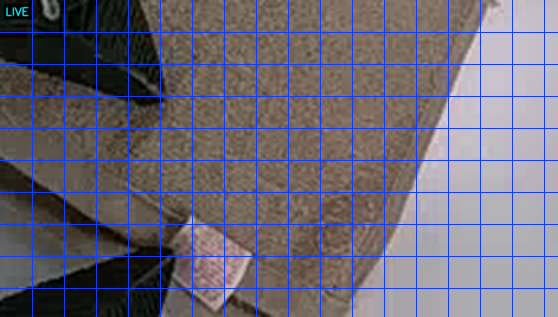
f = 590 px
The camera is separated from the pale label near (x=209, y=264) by 8 inches.
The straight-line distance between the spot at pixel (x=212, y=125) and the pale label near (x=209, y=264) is 2 inches.
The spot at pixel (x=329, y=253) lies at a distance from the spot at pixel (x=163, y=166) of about 3 inches.
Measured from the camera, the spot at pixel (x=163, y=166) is 8 inches away.
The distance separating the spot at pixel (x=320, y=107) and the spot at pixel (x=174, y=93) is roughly 2 inches.
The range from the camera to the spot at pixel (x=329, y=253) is 9 inches.
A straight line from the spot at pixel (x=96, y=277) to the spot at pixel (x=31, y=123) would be 2 inches long.
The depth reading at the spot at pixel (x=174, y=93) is 8 inches.
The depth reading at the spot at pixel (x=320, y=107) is 9 inches.
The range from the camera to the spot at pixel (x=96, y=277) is 7 inches.
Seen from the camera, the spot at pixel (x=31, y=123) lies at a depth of 7 inches.
